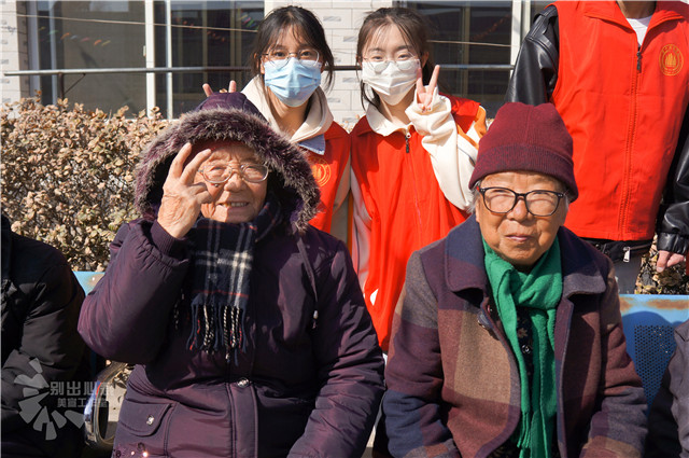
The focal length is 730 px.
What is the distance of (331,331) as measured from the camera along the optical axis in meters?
2.36

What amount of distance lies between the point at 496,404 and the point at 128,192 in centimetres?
326

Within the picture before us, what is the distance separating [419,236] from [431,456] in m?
1.20

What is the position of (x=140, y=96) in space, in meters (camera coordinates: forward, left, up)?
(9.37, 2.62, 1.70)

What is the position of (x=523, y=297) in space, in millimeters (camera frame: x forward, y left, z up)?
(2246, -552, -212)

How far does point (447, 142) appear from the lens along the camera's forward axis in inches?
125

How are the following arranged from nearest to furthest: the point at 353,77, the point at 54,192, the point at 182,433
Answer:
the point at 182,433 < the point at 54,192 < the point at 353,77

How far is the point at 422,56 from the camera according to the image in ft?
11.1

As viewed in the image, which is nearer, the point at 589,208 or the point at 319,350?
the point at 319,350

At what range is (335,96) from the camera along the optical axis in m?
8.05

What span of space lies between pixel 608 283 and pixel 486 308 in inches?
16.8

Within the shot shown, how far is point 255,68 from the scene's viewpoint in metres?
3.49

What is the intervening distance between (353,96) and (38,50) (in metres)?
4.33

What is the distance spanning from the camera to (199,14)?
8969 mm

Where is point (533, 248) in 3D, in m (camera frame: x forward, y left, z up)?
(2.25, -0.58, -0.06)

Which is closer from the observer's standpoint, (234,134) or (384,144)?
(234,134)

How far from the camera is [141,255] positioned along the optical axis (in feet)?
6.79

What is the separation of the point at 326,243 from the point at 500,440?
832 millimetres

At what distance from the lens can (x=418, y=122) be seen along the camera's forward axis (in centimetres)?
319

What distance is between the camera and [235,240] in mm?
2305

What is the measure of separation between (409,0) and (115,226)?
16.9 feet

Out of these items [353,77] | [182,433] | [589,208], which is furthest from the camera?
[353,77]
